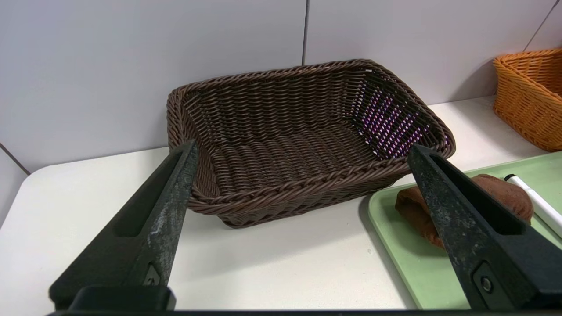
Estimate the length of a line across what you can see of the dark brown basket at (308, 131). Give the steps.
Physical span ≈ 19.2 cm
Edges: (293, 67), (327, 206)
Apparent span = √((327 - 293)² + (206 - 67)²) = 143 px
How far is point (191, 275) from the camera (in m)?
0.297
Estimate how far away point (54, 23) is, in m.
0.282
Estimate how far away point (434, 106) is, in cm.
51.7
